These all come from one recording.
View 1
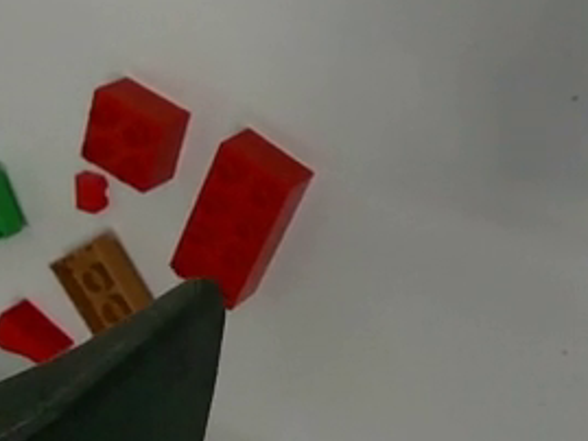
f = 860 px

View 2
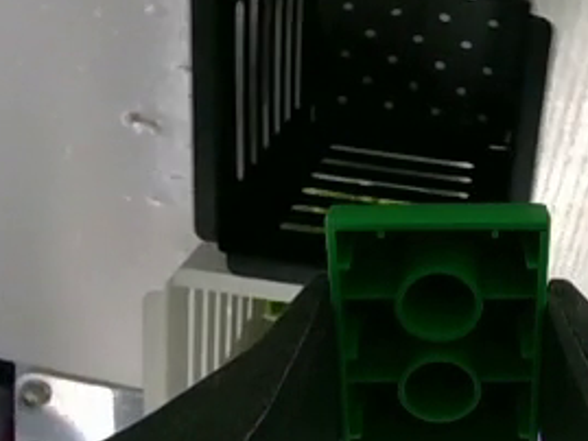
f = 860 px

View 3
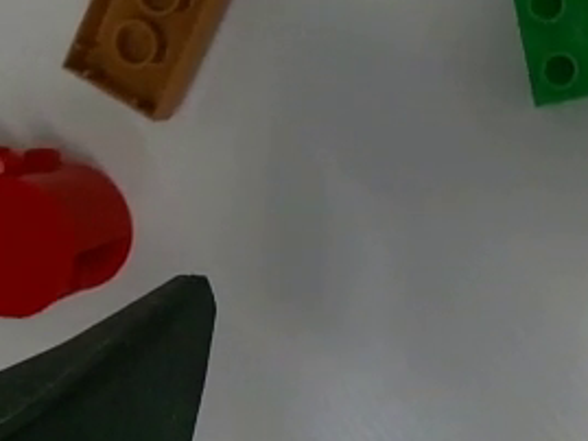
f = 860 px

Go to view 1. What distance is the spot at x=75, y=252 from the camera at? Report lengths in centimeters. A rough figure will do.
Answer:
39 cm
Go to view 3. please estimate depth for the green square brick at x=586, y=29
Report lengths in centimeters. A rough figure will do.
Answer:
20 cm
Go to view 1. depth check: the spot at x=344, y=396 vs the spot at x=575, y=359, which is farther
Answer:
the spot at x=344, y=396
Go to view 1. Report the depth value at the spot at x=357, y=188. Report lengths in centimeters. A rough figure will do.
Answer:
32 cm
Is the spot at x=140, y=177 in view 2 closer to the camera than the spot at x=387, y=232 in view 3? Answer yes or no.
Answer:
no
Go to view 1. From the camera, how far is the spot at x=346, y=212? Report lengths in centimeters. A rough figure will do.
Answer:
33 cm
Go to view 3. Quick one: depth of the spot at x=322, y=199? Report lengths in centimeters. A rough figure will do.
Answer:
24 cm
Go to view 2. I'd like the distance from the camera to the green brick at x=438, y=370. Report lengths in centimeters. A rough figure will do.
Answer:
14 cm
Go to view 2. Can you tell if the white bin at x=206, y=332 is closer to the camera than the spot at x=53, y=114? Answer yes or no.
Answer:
yes
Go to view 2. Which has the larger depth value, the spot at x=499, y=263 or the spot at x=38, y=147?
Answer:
the spot at x=38, y=147
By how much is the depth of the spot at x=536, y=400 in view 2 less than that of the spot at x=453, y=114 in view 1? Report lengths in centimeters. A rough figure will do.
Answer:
15 cm
